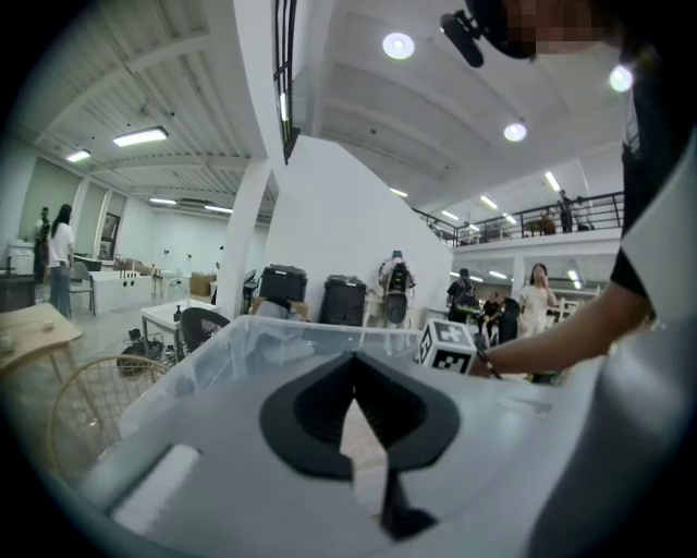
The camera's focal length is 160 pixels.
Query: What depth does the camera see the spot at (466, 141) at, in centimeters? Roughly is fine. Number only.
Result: 406
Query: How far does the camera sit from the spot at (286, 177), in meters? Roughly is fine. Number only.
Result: 2.66
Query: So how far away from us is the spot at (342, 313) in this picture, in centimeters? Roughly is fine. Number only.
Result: 217
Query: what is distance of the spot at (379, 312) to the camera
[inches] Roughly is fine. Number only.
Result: 109
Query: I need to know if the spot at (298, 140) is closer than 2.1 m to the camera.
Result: no
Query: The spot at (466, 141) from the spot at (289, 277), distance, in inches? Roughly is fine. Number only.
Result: 274
